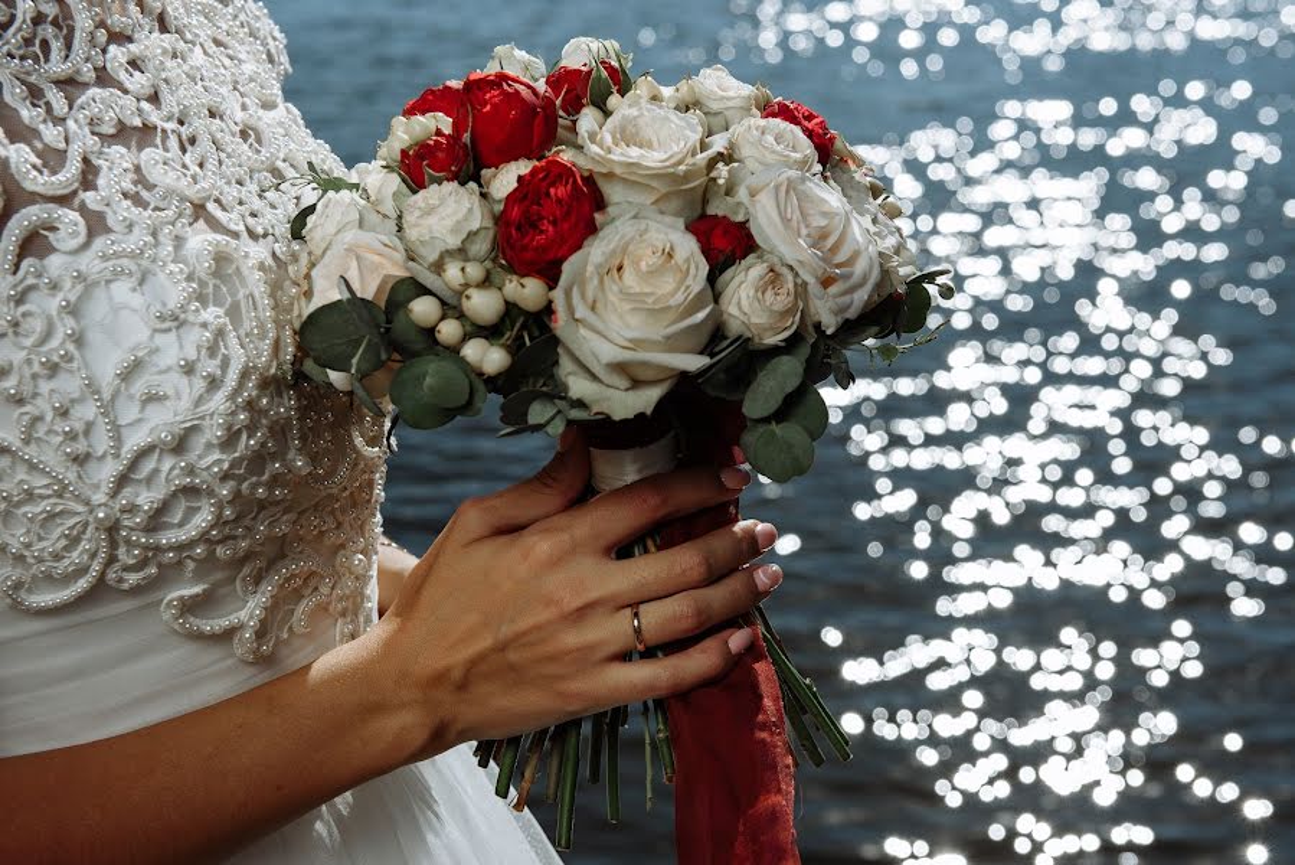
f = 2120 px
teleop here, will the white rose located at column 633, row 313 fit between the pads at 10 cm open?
yes
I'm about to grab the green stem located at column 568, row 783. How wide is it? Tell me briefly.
Best guess: 0.6 cm.
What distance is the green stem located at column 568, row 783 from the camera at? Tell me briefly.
Around 92.2 cm.
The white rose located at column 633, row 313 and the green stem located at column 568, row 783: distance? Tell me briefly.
Approximately 23.3 cm.
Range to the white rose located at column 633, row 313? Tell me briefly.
Looks like 80.2 cm.
